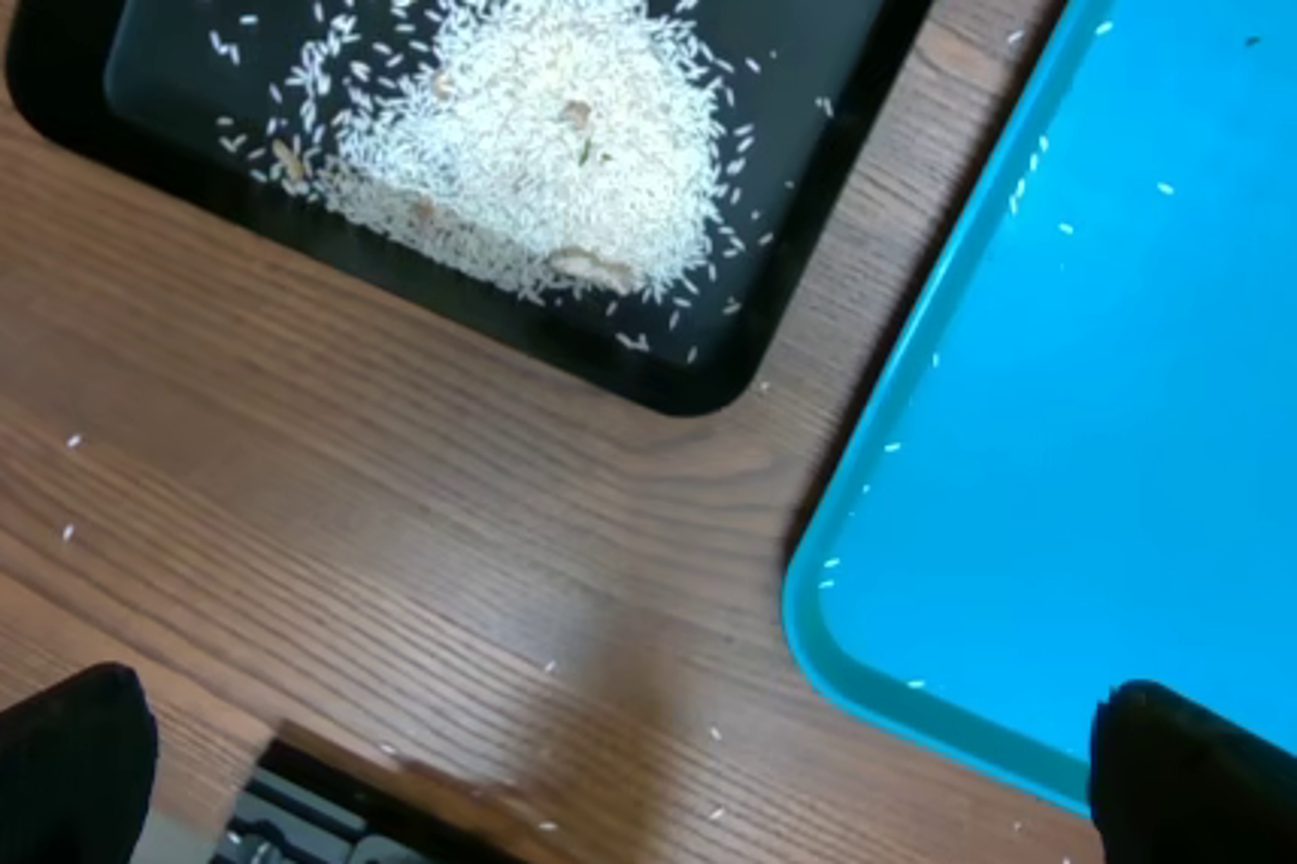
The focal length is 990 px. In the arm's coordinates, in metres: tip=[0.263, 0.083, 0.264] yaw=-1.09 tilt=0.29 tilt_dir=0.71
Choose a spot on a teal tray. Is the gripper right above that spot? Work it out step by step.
Teal tray: pixel (1213, 477)
Spot straight below the gripper: (674, 337)
Error right in the image ≈ 0.196 m
Error up in the image ≈ -0.047 m
Image right, in the arm's axes = (cos(yaw), sin(yaw)) = (cos(-1.09), sin(-1.09)) = (0.462, -0.887)
Image up, in the arm's axes = (-sin(yaw), cos(yaw)) = (0.887, 0.462)
Move = error right × image right + error up × image up = 0.196 × (0.462, -0.887) + (-0.047) × (0.887, 0.462) = (0.049, -0.196) m
Goal = tip + move = (0.263, 0.083) + (0.049, -0.196) = (0.312, -0.113) m
Distance to move = √(0.049² + (-0.196)²) = 0.202 m
Lined up (within 0.02 m)? 0.202 ≥ 0.02, so no
